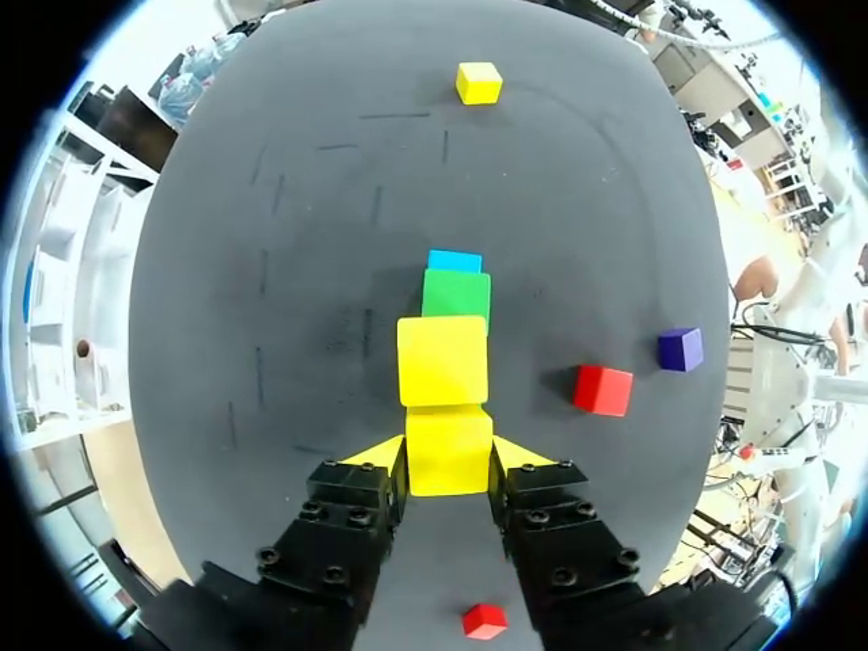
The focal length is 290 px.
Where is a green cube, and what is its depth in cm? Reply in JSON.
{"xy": [453, 292], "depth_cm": 12.6}
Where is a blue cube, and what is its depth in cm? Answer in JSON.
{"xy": [453, 261], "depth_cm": 15.7}
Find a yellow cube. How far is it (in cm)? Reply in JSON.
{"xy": [441, 349], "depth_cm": 9.7}
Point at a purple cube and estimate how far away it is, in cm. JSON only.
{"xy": [680, 346], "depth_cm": 17.1}
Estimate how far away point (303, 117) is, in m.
0.18
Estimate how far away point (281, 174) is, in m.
0.18
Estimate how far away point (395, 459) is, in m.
0.09
